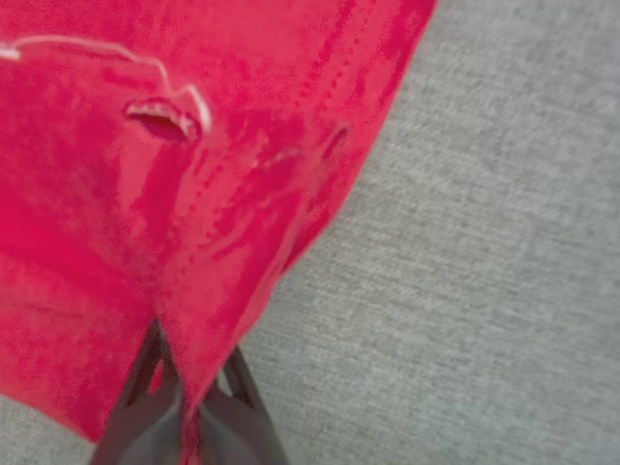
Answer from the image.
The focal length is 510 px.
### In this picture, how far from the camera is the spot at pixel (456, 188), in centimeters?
11.6 centimeters

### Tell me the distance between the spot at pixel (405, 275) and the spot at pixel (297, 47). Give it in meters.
0.052 meters

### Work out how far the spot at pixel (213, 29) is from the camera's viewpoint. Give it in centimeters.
10.9 centimeters

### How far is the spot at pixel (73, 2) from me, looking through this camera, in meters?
0.106 meters

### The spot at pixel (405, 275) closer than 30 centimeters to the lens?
yes

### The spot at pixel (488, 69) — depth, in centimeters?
11.5 centimeters

